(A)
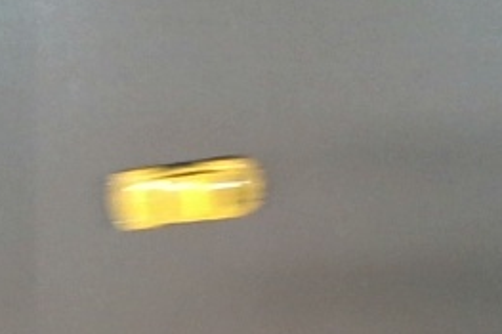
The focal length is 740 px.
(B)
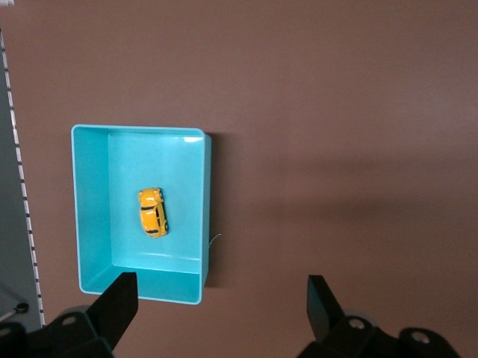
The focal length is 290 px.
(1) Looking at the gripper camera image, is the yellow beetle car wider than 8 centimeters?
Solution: No.
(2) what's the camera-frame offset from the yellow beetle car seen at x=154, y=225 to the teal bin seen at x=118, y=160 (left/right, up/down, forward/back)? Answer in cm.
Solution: 8.6 centimeters to the left, 13.6 centimeters up, 2.3 centimeters forward.
